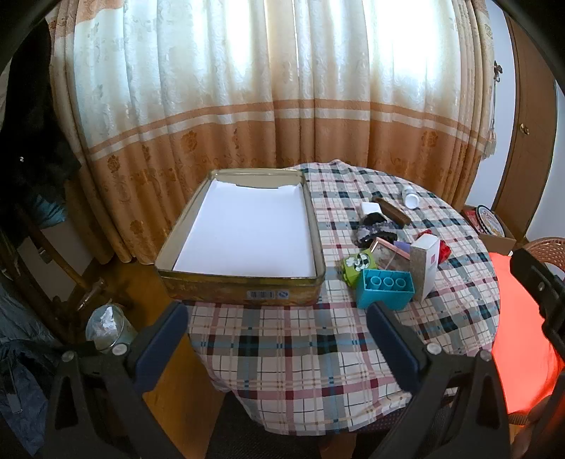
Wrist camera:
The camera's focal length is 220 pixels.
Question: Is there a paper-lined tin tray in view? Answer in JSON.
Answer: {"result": true}

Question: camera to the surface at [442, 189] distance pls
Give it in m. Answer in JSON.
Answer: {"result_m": 0.703}

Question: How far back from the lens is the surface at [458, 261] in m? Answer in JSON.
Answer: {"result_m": 0.266}

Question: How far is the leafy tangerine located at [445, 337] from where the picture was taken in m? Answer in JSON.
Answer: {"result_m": null}

